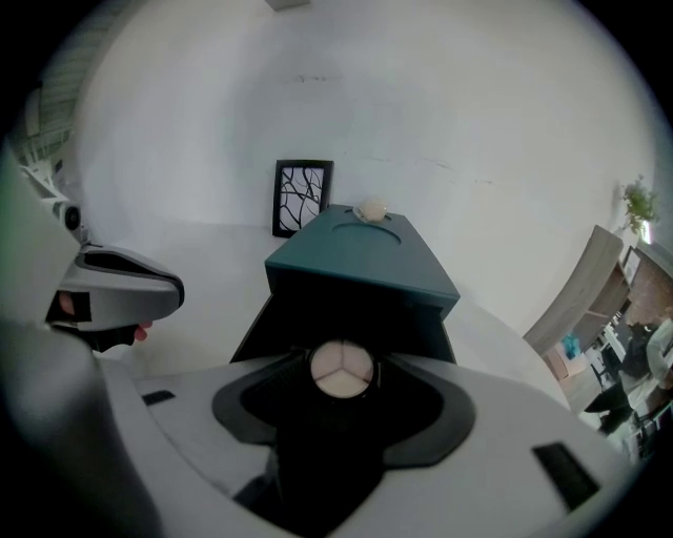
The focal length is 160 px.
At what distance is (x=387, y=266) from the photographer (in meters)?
0.124

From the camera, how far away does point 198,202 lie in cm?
33.1

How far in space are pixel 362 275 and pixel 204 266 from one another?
0.256 meters

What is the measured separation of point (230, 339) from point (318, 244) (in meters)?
0.125

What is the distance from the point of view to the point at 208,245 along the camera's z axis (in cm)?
26.5

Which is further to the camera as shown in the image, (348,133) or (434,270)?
(348,133)

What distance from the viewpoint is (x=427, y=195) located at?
25.8 cm

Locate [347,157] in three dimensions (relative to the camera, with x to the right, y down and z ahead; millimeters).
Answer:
(16, -207, 248)

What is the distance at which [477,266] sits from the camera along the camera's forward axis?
30.5 centimetres

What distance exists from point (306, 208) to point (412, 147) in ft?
0.738

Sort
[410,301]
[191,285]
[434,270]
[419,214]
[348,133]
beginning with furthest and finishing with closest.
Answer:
[419,214] → [348,133] → [191,285] → [434,270] → [410,301]

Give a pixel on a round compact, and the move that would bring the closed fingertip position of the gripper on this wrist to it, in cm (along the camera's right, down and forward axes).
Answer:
[342, 371], offset (0.9, 1.2, -1.3)

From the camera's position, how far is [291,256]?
0.121 metres

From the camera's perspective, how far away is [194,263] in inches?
8.48

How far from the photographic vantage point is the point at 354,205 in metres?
0.292

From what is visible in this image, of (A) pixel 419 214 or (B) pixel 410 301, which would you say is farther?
(A) pixel 419 214

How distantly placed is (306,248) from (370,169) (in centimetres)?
22.0

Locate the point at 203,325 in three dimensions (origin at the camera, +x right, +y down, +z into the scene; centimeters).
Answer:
(-14.3, 5.7, 13.4)
